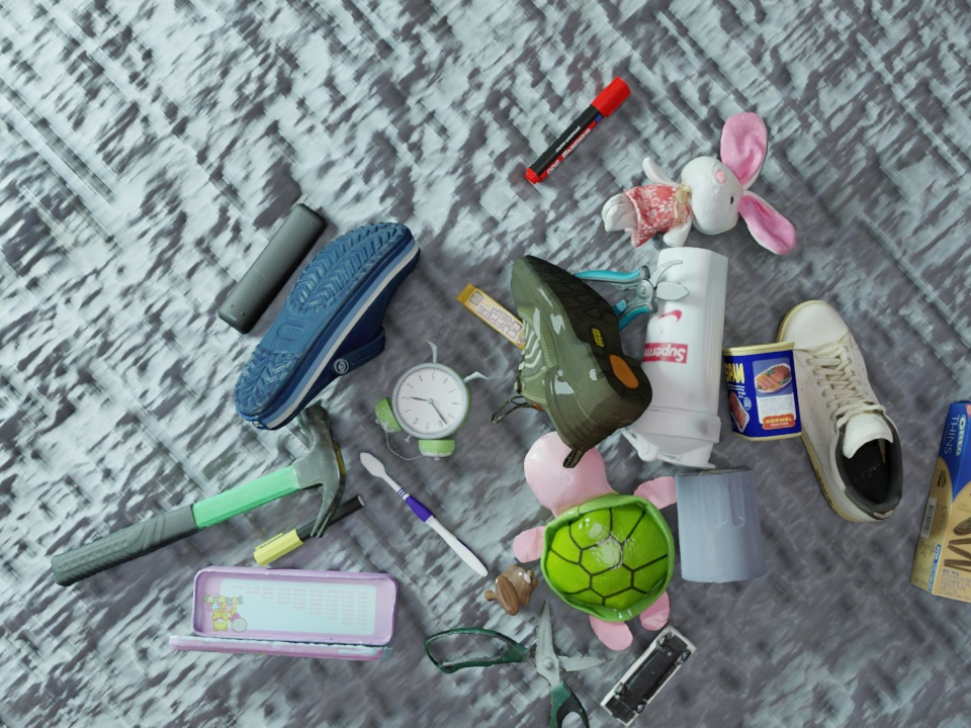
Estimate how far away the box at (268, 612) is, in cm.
93.9
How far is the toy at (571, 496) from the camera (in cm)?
95.2
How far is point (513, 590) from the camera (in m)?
0.93
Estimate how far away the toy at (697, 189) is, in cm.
96.6
